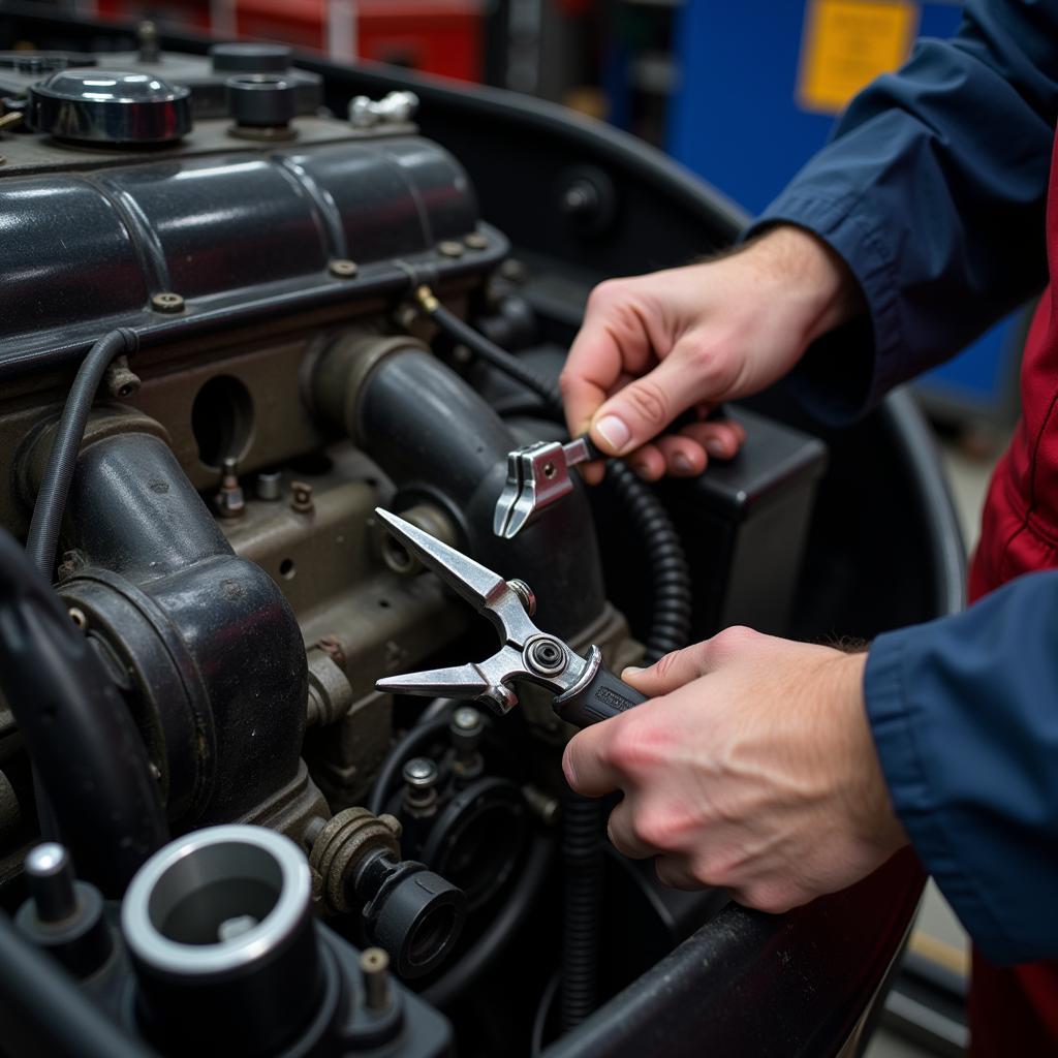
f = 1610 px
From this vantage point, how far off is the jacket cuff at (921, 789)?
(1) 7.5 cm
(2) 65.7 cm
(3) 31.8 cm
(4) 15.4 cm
2

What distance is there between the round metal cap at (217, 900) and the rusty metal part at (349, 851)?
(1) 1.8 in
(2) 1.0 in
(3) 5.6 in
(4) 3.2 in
3

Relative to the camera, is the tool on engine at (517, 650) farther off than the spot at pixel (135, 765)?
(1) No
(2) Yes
2

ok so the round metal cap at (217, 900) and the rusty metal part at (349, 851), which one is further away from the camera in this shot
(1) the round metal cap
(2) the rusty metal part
2

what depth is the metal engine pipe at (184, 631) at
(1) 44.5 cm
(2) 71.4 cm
2

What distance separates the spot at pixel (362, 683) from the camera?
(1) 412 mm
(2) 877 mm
2

